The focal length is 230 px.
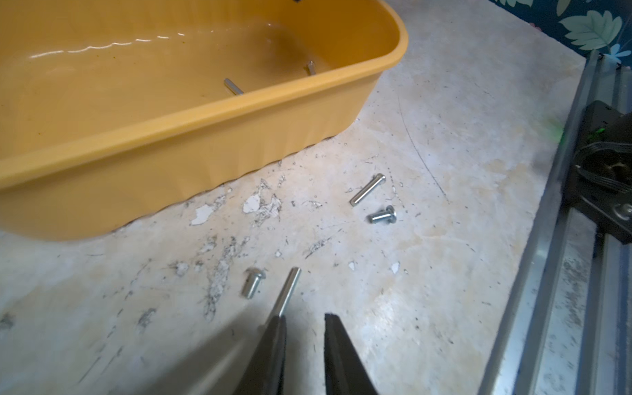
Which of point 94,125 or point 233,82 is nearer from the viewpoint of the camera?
point 94,125

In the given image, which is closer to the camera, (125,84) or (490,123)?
(125,84)

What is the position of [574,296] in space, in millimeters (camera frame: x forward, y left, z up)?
(164, -178, -64)

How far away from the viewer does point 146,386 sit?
3.68 inches

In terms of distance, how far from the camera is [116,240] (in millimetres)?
115

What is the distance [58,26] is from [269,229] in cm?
18.4

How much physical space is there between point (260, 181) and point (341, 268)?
0.238 feet

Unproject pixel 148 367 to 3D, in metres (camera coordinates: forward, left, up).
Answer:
(0.096, 0.072, -0.068)

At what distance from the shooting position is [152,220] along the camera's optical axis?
123 millimetres

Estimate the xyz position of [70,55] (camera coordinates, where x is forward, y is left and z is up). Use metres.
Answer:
(0.150, 0.169, 0.092)

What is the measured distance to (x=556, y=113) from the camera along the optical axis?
11.10 inches

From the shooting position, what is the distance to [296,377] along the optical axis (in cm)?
10.6

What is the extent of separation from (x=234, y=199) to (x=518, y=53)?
446mm

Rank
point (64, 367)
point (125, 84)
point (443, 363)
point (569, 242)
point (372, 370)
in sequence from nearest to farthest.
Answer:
point (372, 370)
point (64, 367)
point (443, 363)
point (125, 84)
point (569, 242)

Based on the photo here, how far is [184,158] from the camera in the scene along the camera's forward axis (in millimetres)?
95

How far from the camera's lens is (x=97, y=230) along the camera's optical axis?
0.338ft

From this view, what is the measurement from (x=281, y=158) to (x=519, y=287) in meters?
0.179

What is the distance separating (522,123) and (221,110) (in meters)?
0.315

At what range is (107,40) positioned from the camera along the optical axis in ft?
0.522

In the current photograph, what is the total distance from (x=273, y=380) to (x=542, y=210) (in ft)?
0.805

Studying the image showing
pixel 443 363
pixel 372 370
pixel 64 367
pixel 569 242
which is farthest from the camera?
pixel 569 242

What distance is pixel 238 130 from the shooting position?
100mm

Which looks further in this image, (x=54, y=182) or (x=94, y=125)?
(x=94, y=125)
